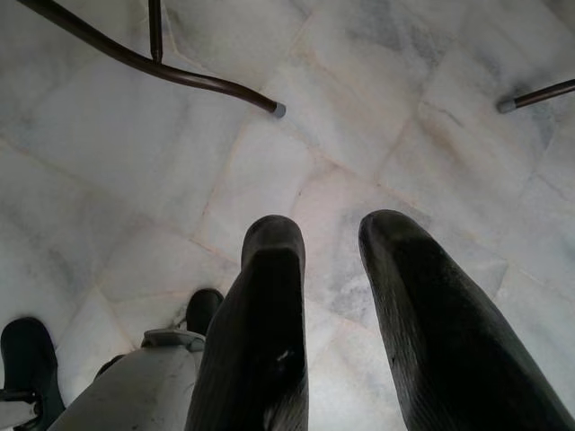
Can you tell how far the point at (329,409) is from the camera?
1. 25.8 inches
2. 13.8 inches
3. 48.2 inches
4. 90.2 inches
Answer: 1. 25.8 inches
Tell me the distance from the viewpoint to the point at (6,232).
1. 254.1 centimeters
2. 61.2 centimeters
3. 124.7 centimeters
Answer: 2. 61.2 centimeters
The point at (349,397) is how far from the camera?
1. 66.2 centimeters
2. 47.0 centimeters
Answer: 1. 66.2 centimeters
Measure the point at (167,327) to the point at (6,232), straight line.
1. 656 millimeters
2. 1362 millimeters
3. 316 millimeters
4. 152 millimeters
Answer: 3. 316 millimeters
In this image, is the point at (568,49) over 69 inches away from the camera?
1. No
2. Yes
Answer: 1. No
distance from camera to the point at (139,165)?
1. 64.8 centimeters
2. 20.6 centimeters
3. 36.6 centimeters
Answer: 1. 64.8 centimeters
